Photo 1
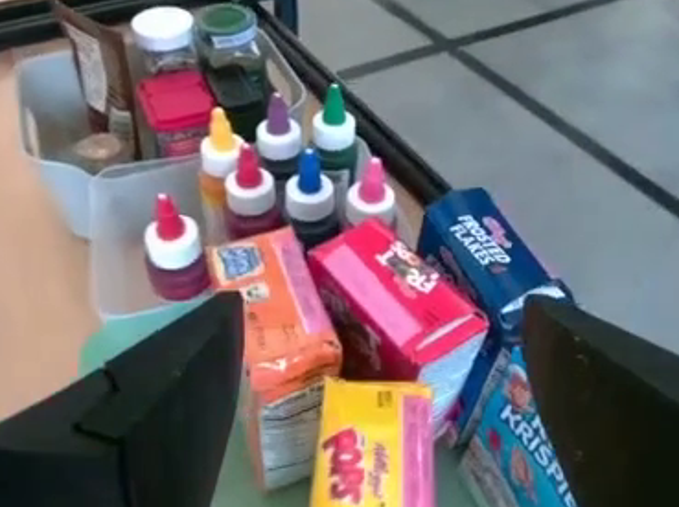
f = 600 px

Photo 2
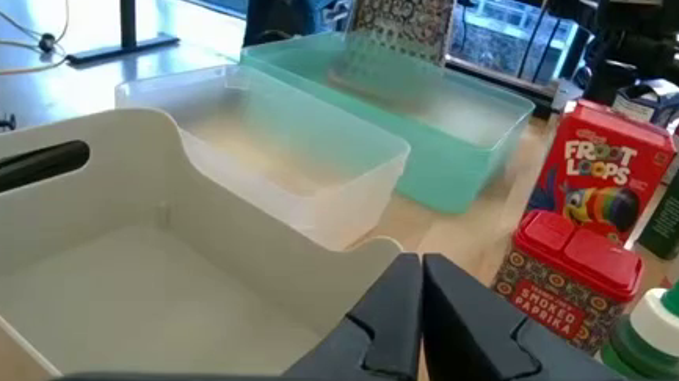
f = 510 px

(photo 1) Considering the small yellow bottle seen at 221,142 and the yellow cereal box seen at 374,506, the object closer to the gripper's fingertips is the yellow cereal box.
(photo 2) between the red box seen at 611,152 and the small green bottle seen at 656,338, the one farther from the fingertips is the red box.
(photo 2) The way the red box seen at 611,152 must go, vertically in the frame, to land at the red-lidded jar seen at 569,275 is down.
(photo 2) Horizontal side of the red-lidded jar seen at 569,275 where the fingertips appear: left
